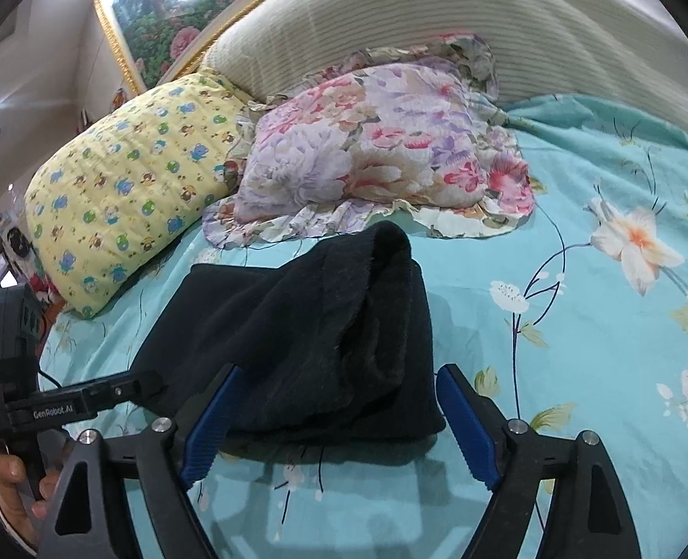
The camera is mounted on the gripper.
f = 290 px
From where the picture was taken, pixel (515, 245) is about 223 mm away.
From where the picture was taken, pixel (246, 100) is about 490 mm away.
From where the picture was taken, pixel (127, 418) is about 225 mm away.
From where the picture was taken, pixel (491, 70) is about 277 mm away.
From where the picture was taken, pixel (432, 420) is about 125 mm away.
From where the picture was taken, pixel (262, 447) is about 177 mm away.
